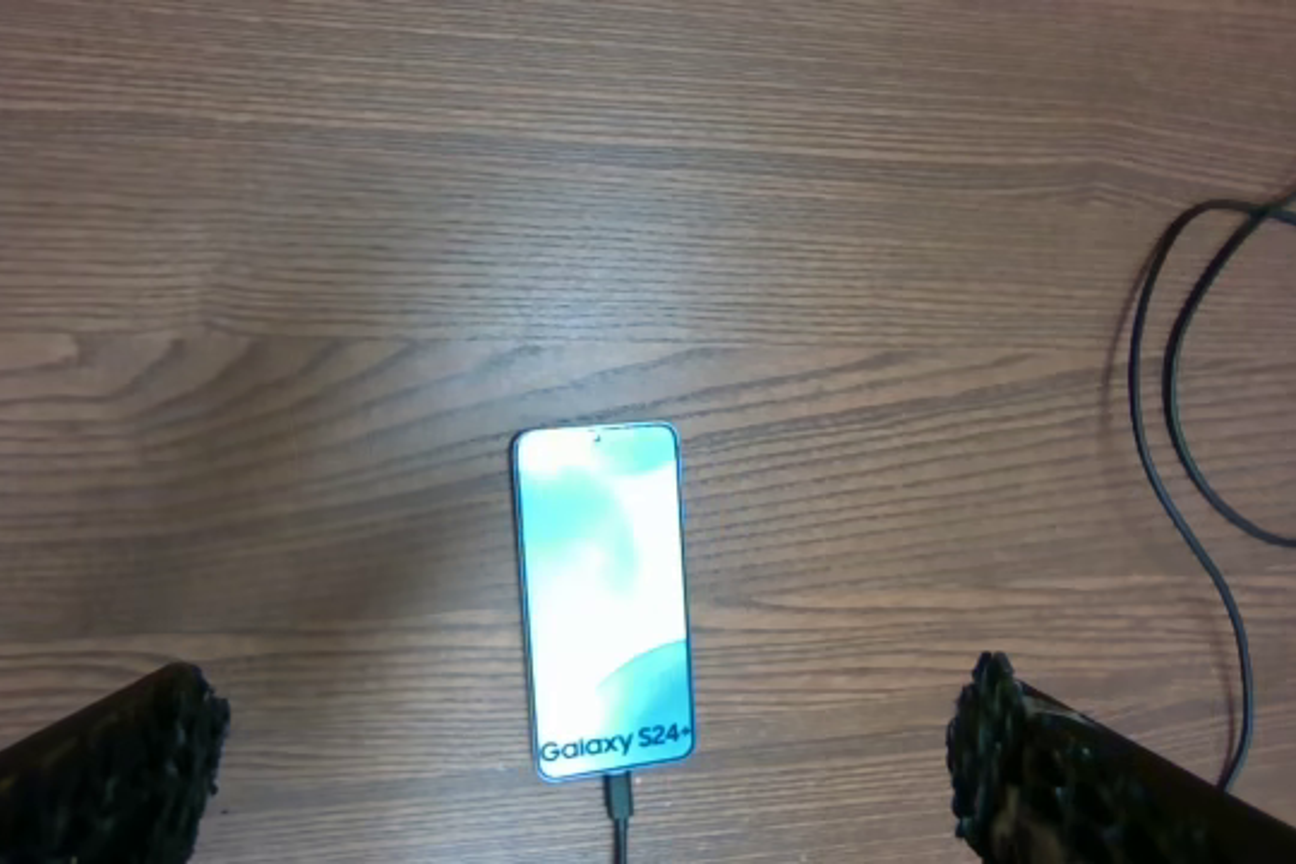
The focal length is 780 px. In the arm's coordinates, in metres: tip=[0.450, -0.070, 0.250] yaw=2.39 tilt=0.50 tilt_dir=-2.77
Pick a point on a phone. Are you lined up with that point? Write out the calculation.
Phone: pixel (598, 471)
Spot straight below the gripper: (460, 502)
Error right in the image ~ 0.059 m
Error up in the image ~ 0.014 m
Image right, in the arm's axes = (cos(yaw), sin(yaw)) = (cos(2.39), sin(2.39)) = (-0.731, 0.683)
Image up, in the arm's axes = (-sin(yaw), cos(yaw)) = (-0.683, -0.731)
Move = error right * image right + error up * image up = 0.059 * (-0.731, 0.683) + 0.014 * (-0.683, -0.731) = (-0.053, 0.030) m
New position = tip + move = (0.450, -0.070) + (-0.053, 0.030) = (0.397, -0.040) m
Distance to move = sqrt((-0.053)**2 + 0.030**2) = 0.061 m
Lined up (within 0.02 m)? 0.061 >= 0.02, so no
